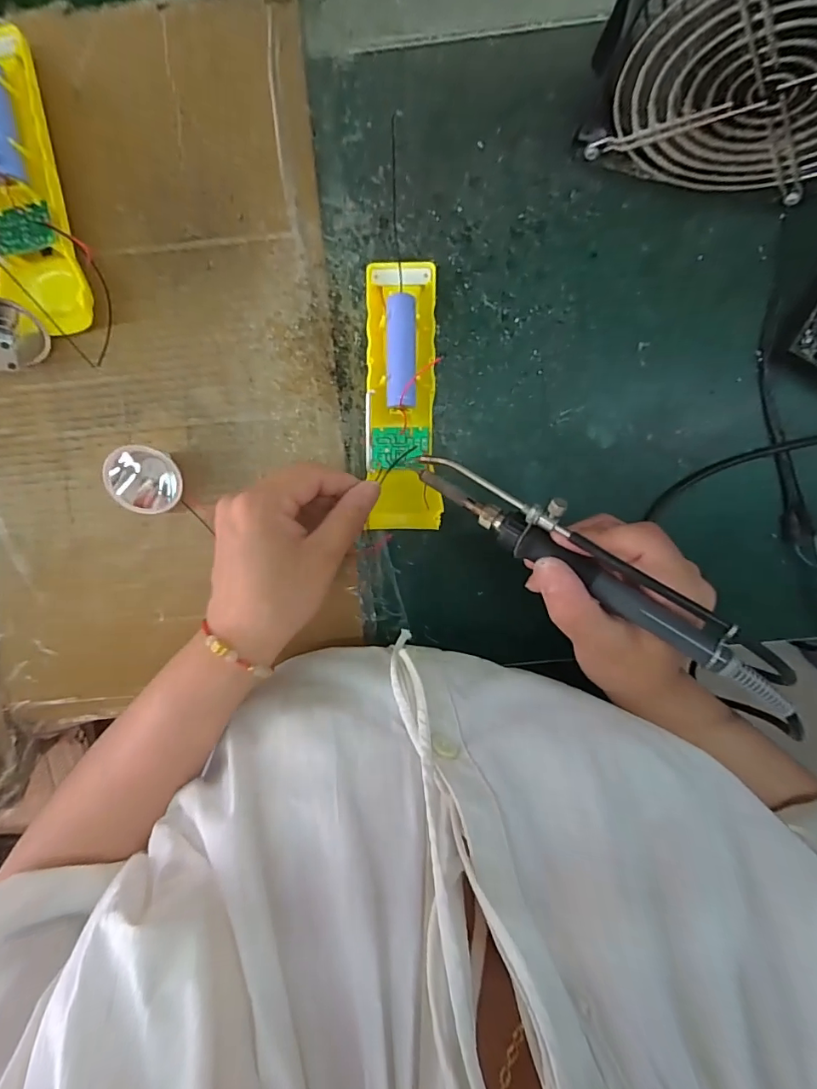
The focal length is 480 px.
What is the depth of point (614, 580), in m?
0.218
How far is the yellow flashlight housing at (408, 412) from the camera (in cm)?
29.2
